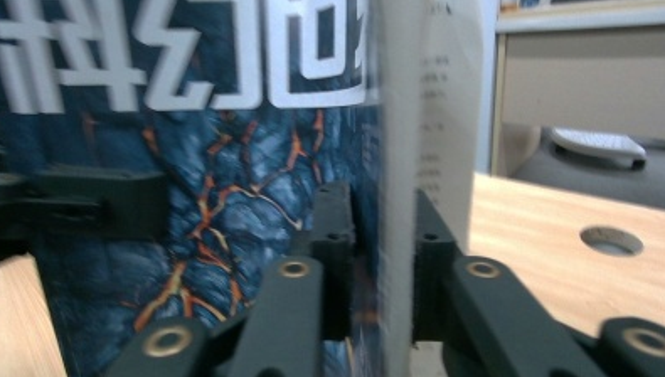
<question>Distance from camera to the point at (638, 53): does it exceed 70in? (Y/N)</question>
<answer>N.</answer>
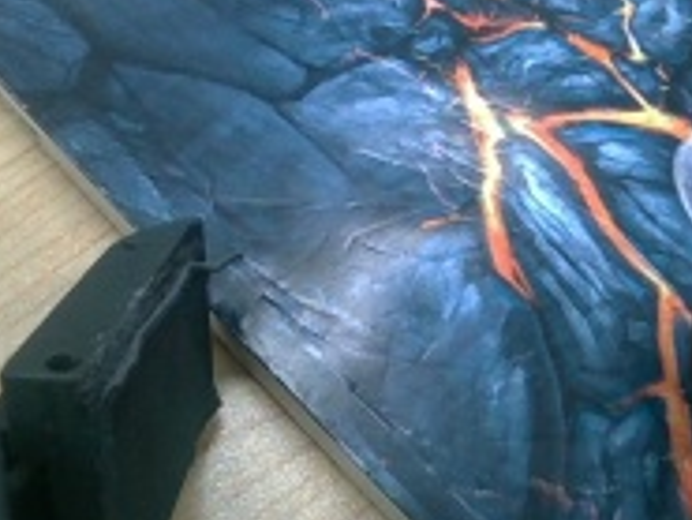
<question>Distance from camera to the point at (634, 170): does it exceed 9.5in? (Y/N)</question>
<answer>N.</answer>
